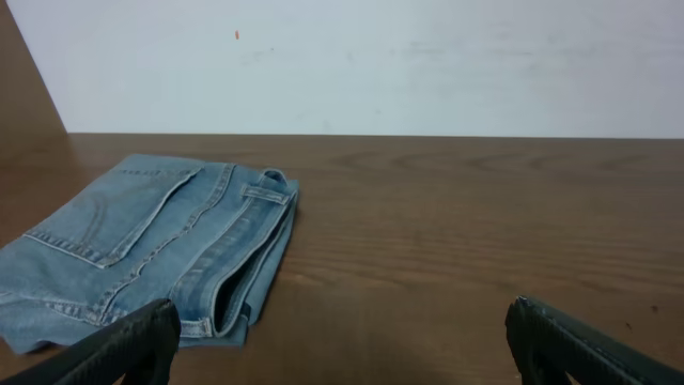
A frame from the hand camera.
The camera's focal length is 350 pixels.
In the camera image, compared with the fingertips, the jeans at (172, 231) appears higher.
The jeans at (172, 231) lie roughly 10.3 in from the fingertips.
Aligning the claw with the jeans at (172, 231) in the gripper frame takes 6.0 in left and 3.7 in down.
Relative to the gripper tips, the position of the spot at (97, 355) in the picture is lower.
